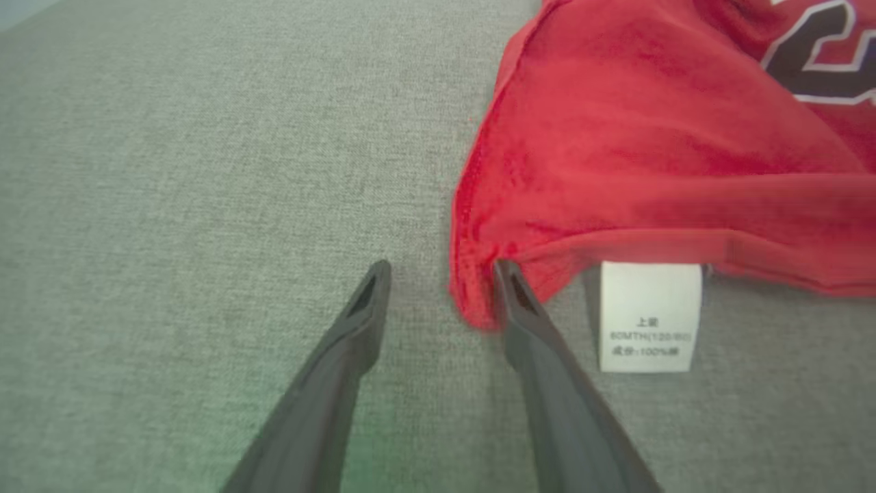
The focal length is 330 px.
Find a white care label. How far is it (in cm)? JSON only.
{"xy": [652, 292], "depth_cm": 10.1}
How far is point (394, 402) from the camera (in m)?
0.093
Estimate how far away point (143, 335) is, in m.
0.096
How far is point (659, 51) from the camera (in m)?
0.141
